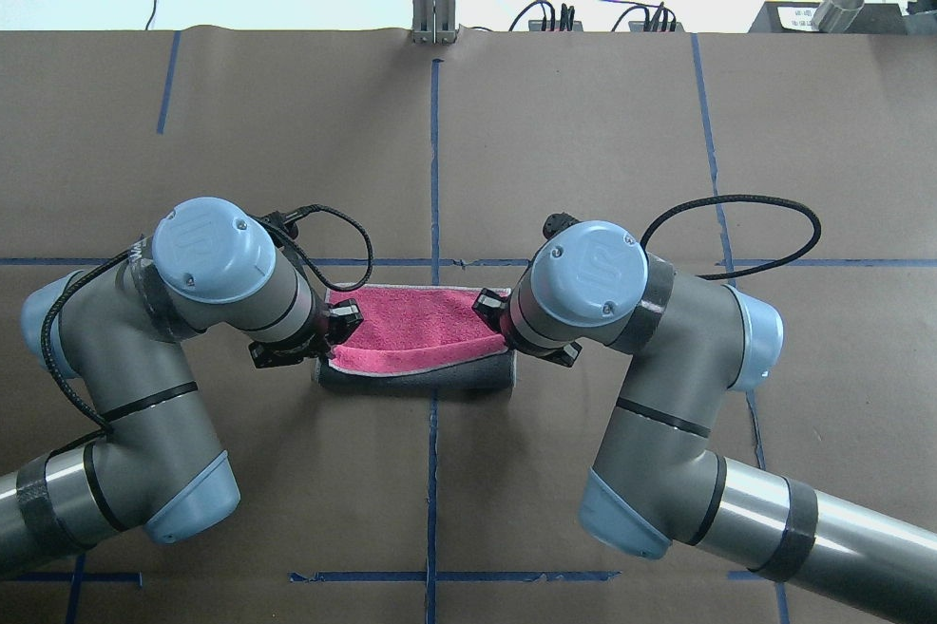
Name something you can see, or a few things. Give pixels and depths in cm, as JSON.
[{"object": "aluminium frame post", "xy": [433, 21], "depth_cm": 99.2}, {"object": "black tray", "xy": [774, 18], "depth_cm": 110.5}]
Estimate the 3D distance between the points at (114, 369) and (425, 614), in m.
0.435
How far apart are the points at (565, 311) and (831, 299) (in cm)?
58.3
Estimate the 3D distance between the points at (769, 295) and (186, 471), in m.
0.753
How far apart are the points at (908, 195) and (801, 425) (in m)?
0.397
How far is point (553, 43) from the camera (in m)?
1.032
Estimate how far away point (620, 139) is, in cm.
97.3
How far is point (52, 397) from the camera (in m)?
0.822
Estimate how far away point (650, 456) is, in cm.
49.7
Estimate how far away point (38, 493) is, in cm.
48.0
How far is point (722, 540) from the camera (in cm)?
49.3
